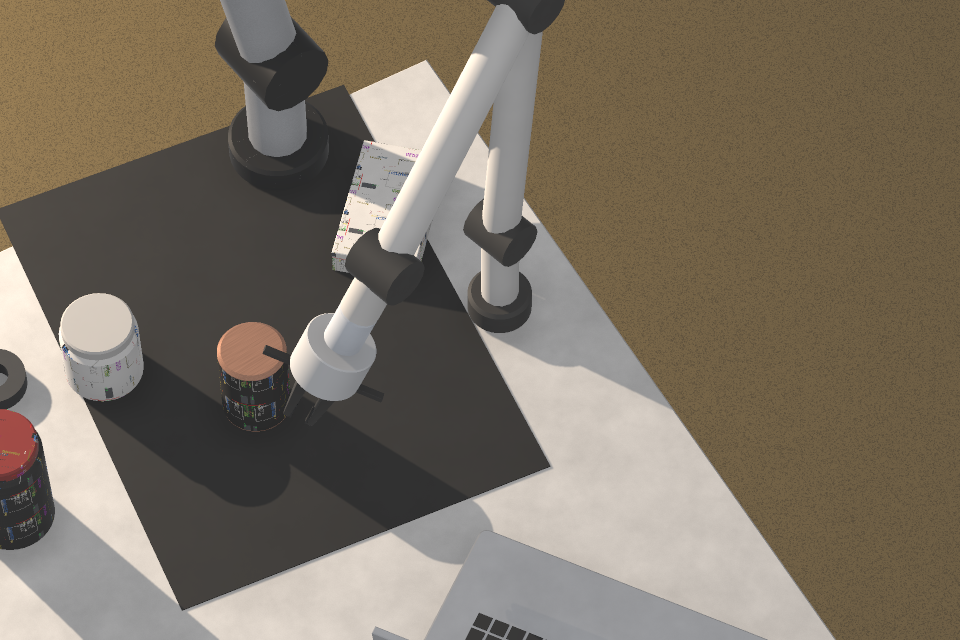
(1) What depth would a depth sensor at the camera report for the can at x=252, y=377 (meters)? Leave out the unit.
Solution: 3.76
(2) What's the range from the camera to the jar at x=100, y=347 (meters)? Leave out the unit.
Solution: 3.79
(3) Is it the spot at x=518, y=131 or the spot at x=540, y=104 that's closer to the camera?
Solution: spot at x=518, y=131
(4) Tell me how far into the scene the spot at x=635, y=591 sits, measured from the camera. (in meters) Leave out the unit.
Solution: 3.73
